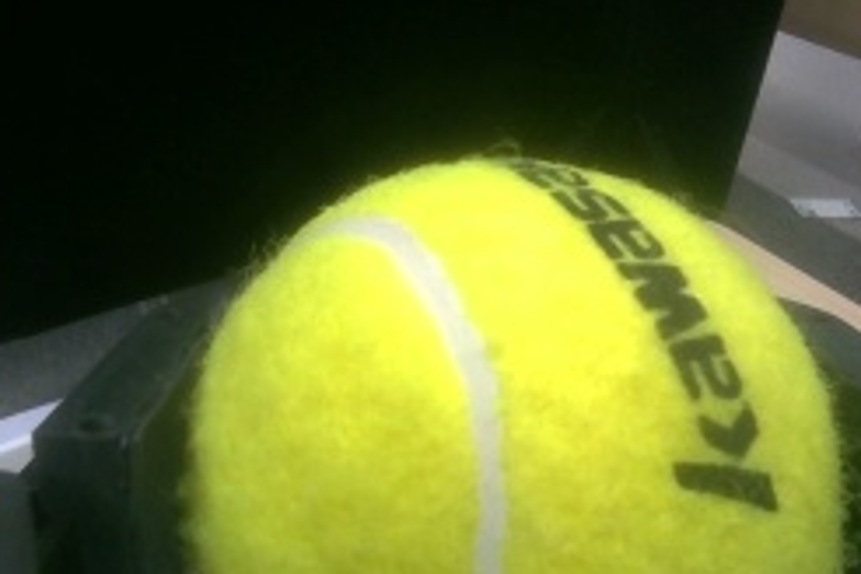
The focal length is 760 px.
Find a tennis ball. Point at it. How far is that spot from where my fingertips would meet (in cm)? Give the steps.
Where the fingertips would meet: at (475, 331), depth ~ 11.2 cm
Tennis ball: at (512, 484), depth ~ 5.5 cm
Ahead = object depth - fingertip depth = 5.5 - 11.2 = -5.7 cm
Right of the fingertips ~ -0.2 cm
Down from the fingertips ~ 0.8 cm
Total distance = sqrt(ahead**2 + right**2 + down**2) = sqrt((-5.7)**2 + (-0.2)**2 + 0.8**2) = 5.8 cm
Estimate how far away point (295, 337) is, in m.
0.064
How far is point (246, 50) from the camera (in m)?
1.022
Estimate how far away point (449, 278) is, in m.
0.061
